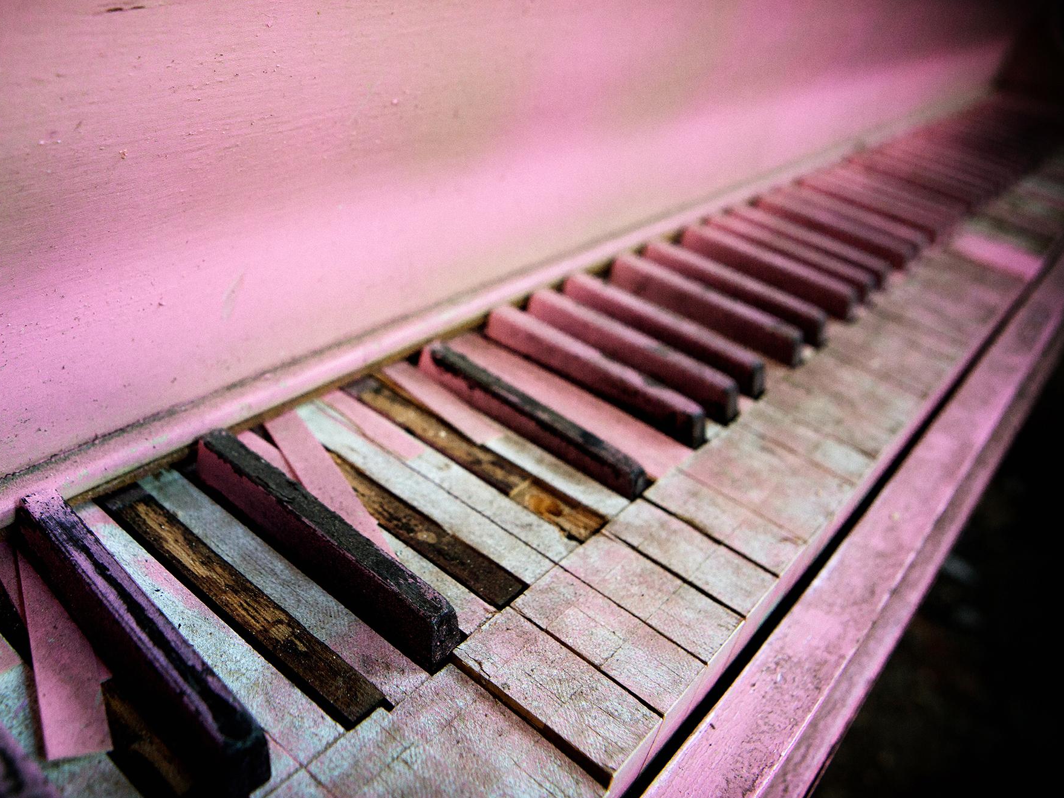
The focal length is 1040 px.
Can you tell me which is farther away, the pink painted key at column 598, row 372 or the point at column 500, row 627?
The pink painted key at column 598, row 372 sits farther back.

For this image, determine the depth of the point at column 133, row 621.
22.1 centimeters.

What distance is the point at column 78, row 100 from the camera at?
Roughly 23.3 centimeters from the viewpoint.

Where along the depth axis is the point at column 44, row 698, counting from the camera?
It's 21.7 centimeters away.

